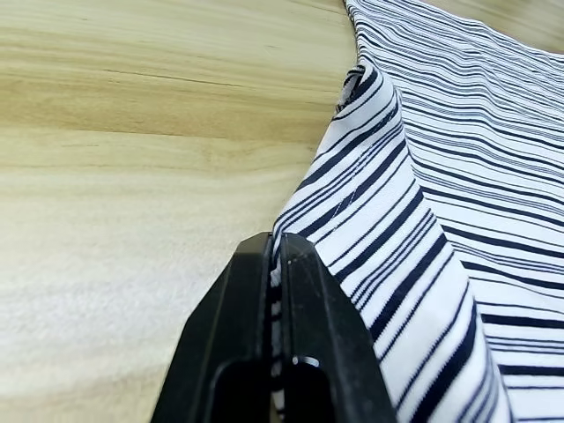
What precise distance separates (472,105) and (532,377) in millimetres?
163

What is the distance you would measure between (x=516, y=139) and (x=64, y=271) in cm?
24.7

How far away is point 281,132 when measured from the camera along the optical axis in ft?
0.459

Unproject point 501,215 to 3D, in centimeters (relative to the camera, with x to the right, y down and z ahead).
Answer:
(10.8, -0.5, 13.2)

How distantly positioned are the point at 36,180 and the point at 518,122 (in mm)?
274

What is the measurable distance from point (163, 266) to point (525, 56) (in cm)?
37.4

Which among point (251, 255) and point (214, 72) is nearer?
point (251, 255)

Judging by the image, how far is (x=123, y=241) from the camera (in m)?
0.094

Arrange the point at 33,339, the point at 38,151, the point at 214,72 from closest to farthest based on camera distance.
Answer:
the point at 33,339 → the point at 38,151 → the point at 214,72

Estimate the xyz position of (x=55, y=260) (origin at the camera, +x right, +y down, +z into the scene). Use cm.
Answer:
(-7.3, 1.1, 8.6)

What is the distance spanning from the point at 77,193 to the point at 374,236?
0.368 feet

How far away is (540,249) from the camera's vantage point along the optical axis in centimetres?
12.5

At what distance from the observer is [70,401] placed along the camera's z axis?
2.78 inches

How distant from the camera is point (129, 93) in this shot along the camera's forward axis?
5.09 inches

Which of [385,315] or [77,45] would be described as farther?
[77,45]

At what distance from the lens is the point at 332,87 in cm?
17.3

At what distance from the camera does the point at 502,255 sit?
0.118 metres

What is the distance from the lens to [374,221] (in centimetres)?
10.6

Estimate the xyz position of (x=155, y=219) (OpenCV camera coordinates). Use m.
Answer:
(-0.048, -0.003, 0.101)

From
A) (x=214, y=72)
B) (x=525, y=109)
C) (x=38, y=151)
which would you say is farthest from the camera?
(x=525, y=109)

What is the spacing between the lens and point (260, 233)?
0.289 ft

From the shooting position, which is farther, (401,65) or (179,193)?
(401,65)

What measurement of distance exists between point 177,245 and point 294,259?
0.049 meters
